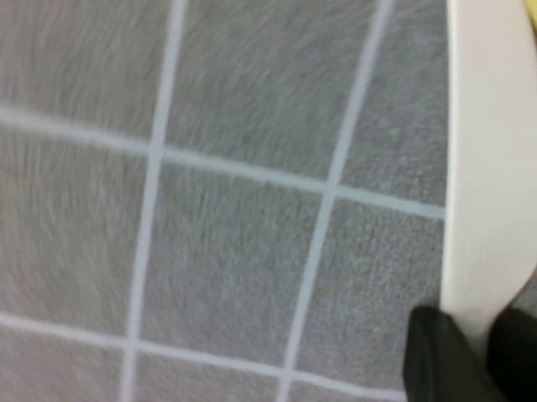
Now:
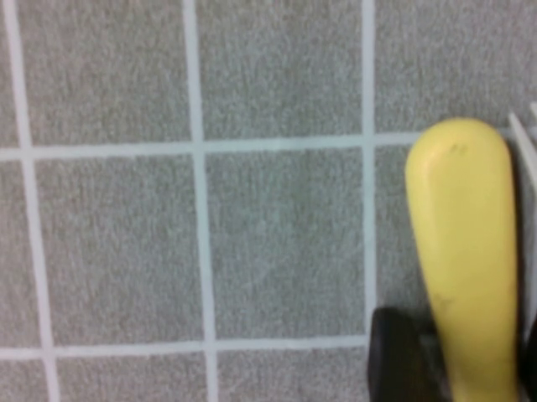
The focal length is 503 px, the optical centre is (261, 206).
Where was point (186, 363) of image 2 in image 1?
out of view
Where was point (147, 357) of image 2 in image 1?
out of view
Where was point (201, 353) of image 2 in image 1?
out of view
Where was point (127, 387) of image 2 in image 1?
out of view
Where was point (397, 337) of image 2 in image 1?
on the gripper
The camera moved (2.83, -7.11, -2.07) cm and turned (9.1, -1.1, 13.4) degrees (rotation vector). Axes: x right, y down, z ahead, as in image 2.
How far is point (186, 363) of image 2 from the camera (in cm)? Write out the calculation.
Match in image 1: out of view, so can't triangulate
Depth ~ 12.3 cm
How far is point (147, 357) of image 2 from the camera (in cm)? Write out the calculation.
Match in image 1: out of view, so can't triangulate
Depth ~ 12.2 cm
